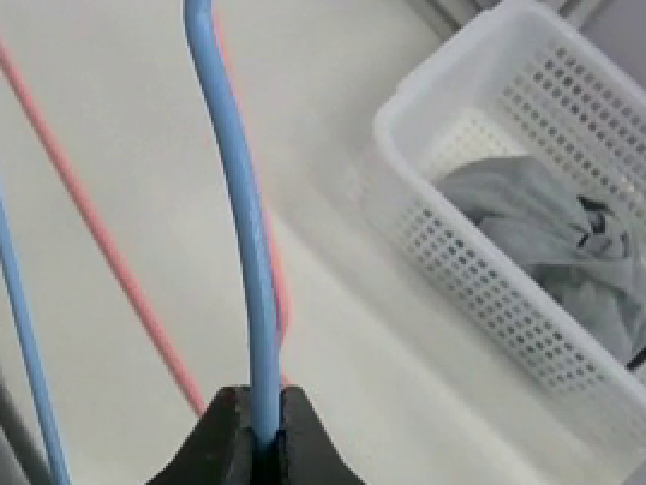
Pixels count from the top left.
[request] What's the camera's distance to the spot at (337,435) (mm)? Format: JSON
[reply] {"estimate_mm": 645}
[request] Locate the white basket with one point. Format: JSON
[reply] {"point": [591, 253]}
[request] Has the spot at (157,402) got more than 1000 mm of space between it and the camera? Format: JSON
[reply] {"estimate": false}
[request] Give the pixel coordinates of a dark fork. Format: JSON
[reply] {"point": null}
